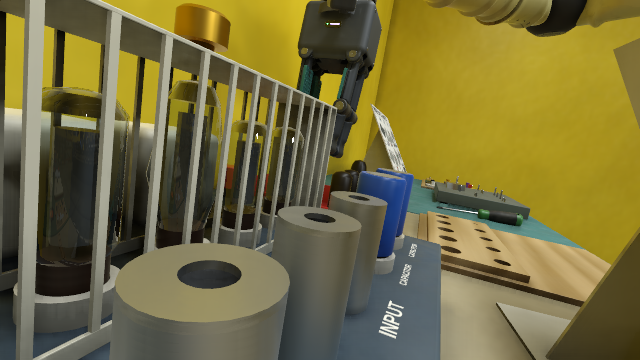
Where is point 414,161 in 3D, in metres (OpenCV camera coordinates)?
(0.556, -0.109, 1.816)

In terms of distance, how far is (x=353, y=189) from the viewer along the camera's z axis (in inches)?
20.54

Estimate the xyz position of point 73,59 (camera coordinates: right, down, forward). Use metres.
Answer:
(-0.247, -0.121, 0.310)

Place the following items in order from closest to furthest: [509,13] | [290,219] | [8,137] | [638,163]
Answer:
[290,219]
[8,137]
[509,13]
[638,163]

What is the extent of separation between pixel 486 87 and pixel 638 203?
2.969 ft

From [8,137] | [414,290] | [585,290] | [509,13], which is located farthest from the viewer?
[509,13]

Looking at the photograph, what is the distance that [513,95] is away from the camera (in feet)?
5.338

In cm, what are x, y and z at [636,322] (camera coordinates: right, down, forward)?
(23.0, 10.4, 22.5)

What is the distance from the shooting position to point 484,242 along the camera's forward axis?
0.502 m

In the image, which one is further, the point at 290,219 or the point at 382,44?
the point at 382,44

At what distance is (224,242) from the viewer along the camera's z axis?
0.223 m

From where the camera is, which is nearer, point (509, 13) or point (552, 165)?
point (509, 13)

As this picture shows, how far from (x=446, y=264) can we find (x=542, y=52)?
169.8cm

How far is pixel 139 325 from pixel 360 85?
1.132ft

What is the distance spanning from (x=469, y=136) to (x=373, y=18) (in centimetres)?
158.8

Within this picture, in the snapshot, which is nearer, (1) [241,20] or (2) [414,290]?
(2) [414,290]

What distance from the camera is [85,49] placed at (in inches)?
12.52

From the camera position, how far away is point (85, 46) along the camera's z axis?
12.50 inches

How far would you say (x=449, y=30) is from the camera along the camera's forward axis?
1.700 m

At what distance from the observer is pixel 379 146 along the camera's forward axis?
3.342 feet

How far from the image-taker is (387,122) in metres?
1.255

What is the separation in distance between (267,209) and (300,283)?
185 mm

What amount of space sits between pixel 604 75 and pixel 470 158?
2.303 feet
